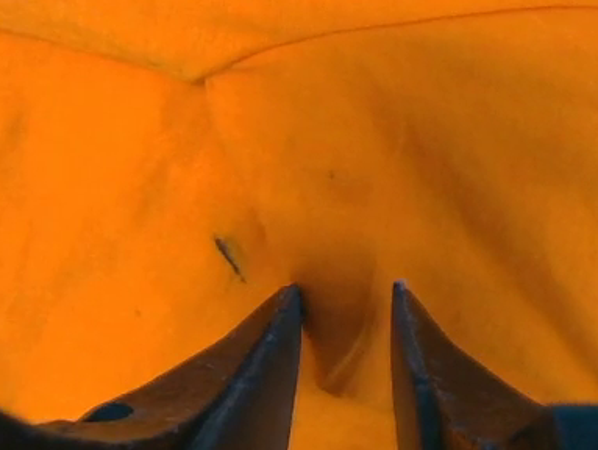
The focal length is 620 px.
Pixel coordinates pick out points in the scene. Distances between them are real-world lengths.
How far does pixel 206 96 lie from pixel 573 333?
0.124m

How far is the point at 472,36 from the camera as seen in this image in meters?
0.147

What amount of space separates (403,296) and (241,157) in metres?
0.051

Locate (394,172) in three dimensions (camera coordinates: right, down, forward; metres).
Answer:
(0.025, -0.013, 0.157)

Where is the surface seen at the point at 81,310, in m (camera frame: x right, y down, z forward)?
(-0.054, 0.021, 0.160)

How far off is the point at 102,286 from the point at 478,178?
0.100m

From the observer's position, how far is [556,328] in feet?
0.573

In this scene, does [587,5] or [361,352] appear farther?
[361,352]

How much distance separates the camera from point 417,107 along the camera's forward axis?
0.153m

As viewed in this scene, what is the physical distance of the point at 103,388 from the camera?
16.8 centimetres

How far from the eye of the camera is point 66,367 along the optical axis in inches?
6.48

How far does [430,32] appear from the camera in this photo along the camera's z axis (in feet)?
0.480

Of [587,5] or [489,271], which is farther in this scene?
[489,271]

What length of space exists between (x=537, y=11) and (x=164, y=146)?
9.6 cm

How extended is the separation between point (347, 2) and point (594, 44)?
6.3cm

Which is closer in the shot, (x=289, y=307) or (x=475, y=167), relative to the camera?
(x=289, y=307)

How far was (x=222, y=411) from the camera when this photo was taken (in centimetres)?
7.9

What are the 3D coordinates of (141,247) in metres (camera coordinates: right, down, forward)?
(-0.039, 0.006, 0.156)

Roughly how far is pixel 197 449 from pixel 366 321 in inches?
4.08

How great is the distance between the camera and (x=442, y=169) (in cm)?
15.9

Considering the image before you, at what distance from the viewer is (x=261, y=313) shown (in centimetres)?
12.7
